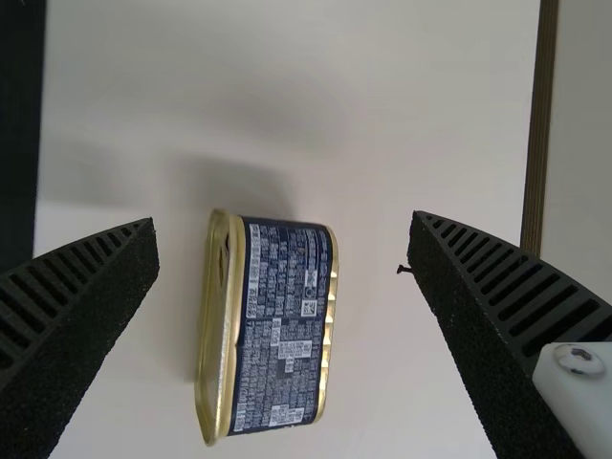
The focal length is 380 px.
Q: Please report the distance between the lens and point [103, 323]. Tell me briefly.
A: The camera is 3.6 inches from point [103, 323].
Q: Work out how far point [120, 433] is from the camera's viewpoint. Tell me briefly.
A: The camera is 7.2 inches from point [120, 433].
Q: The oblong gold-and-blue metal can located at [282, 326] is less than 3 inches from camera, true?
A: Nope.
